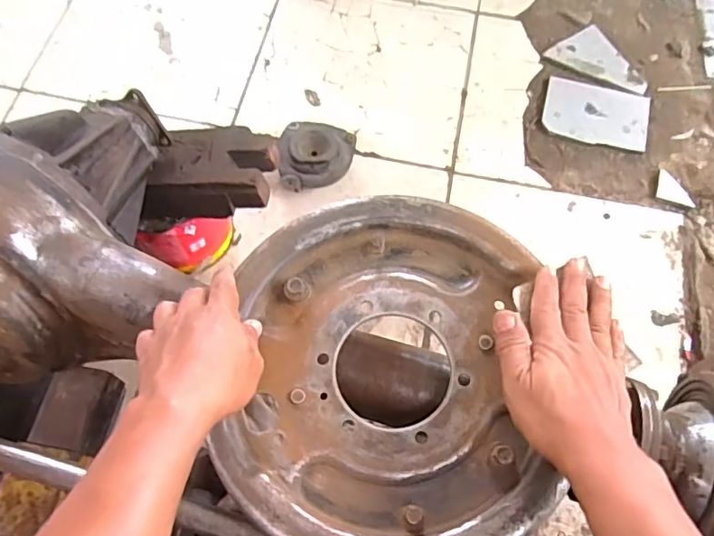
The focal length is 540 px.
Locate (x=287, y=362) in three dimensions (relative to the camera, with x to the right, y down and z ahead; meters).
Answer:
(-0.056, 0.078, 0.428)

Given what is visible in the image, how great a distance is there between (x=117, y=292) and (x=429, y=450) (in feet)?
0.951

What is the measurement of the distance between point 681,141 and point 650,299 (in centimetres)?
32.3

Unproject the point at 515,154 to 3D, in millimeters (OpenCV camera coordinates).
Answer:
(276, -196, 952)

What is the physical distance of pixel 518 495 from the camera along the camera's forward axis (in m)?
0.378

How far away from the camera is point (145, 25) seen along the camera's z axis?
1.019 m

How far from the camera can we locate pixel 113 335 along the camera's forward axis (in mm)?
468

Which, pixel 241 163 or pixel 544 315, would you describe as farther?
pixel 241 163

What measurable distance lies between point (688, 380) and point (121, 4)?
3.586 ft

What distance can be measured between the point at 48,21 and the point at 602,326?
107.0 cm

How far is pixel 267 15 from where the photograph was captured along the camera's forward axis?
3.440 ft

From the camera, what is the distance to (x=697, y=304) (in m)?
0.842

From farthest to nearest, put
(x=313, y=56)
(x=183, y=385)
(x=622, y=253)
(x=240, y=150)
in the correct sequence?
(x=313, y=56), (x=622, y=253), (x=240, y=150), (x=183, y=385)

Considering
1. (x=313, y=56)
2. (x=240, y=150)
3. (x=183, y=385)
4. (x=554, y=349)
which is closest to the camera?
(x=183, y=385)

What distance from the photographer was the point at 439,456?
39.9 cm

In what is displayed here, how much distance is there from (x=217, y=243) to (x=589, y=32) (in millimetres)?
810

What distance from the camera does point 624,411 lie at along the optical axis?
14.33 inches

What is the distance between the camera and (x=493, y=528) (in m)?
0.369

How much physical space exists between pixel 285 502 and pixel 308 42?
2.889ft

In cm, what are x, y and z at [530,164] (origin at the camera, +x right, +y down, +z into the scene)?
(29.9, -17.7, 94.4)

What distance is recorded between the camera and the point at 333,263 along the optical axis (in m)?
0.464

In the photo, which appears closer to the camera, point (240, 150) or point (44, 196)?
point (44, 196)

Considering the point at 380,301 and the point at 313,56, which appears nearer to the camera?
the point at 380,301
